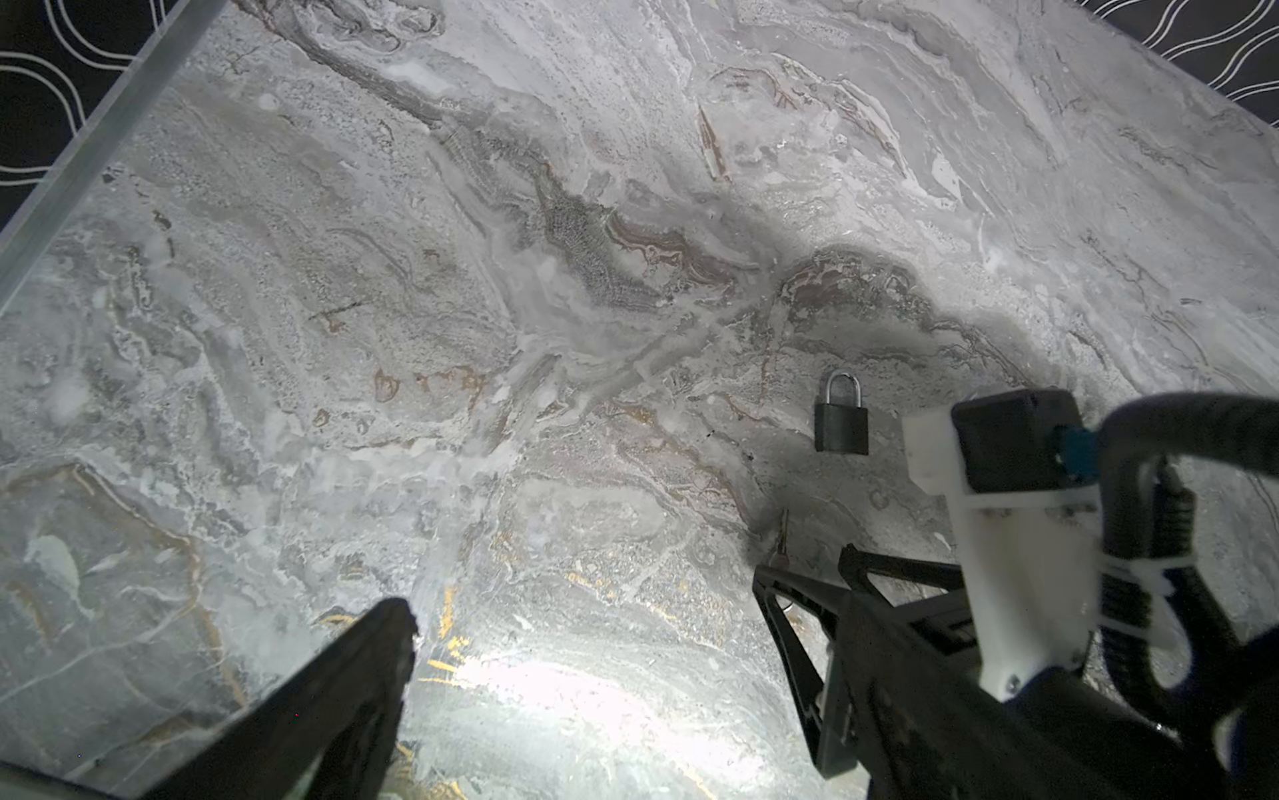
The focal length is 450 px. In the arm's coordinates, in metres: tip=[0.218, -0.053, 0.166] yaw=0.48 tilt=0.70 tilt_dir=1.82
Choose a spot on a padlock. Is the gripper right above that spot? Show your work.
Padlock: at (841, 429)
Where the gripper would land: (570, 539)
Error right in the image: about 0.164 m
Error up in the image: about 0.057 m
Image right, in the arm's axes = (cos(yaw), sin(yaw)) = (cos(0.48), sin(0.48)) = (0.887, 0.462)
Image up, in the arm's axes = (-sin(yaw), cos(yaw)) = (-0.462, 0.887)
Move = error right * image right + error up * image up = 0.164 * (0.887, 0.462) + 0.057 * (-0.462, 0.887) = (0.119, 0.126) m
Goal = tip + move = (0.218, -0.053) + (0.119, 0.126) = (0.337, 0.073) m
Length of the move = sqrt(0.119^2 + 0.126^2) = 0.173 m
Lined up (within 0.02 m)? 0.173 >= 0.02, so no
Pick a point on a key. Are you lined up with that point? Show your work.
Key: at (781, 531)
Where the gripper would land: (570, 539)
Error right in the image: about 0.127 m
Error up in the image: about 0.001 m
Image right, in the arm's axes = (cos(yaw), sin(yaw)) = (cos(0.48), sin(0.48)) = (0.887, 0.462)
Image up, in the arm's axes = (-sin(yaw), cos(yaw)) = (-0.462, 0.887)
Move = error right * image right + error up * image up = 0.127 * (0.887, 0.462) + 0.001 * (-0.462, 0.887) = (0.112, 0.060) m
Goal = tip + move = (0.218, -0.053) + (0.112, 0.060) = (0.330, 0.007) m
Length of the move = sqrt(0.112^2 + 0.060^2) = 0.127 m
Lined up (within 0.02 m)? 0.127 >= 0.02, so no
